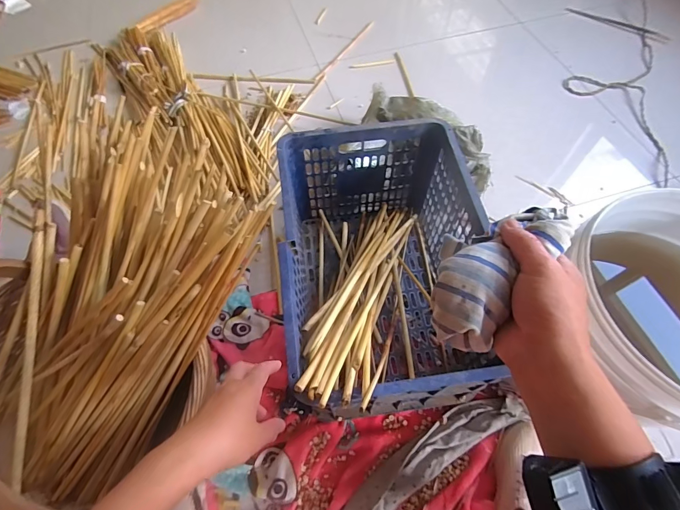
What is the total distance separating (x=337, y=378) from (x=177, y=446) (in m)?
0.220

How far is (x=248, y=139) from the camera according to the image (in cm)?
106.4

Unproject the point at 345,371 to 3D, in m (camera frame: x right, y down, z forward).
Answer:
(0.007, 0.155, 0.480)

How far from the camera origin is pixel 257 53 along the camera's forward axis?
131.9cm

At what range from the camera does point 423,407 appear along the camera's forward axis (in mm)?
709

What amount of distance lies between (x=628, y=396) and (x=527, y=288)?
0.300 metres

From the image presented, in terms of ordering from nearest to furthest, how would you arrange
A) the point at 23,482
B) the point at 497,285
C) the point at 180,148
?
the point at 497,285
the point at 23,482
the point at 180,148

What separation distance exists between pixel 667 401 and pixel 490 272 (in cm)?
30.1

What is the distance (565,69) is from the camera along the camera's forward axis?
1.226m

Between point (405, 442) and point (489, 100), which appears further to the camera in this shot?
point (489, 100)

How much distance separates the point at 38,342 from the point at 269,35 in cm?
127.4

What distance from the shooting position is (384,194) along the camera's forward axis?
878mm

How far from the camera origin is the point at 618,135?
107.7cm

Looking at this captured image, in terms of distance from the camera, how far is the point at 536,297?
256 mm

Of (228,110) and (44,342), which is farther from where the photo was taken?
(228,110)

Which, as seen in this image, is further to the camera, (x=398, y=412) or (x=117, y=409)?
(x=398, y=412)

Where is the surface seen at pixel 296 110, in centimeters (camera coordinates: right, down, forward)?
(-14.1, -46.3, 115.5)

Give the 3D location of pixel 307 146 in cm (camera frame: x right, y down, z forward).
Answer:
(-6.3, -21.5, 71.1)

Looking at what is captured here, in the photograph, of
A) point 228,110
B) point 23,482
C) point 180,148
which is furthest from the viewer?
point 228,110

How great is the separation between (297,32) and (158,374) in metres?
1.320

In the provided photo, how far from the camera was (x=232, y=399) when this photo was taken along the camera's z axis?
0.344 meters

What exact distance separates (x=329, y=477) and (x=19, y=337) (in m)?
0.567

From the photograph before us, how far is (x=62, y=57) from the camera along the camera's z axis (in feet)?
4.414
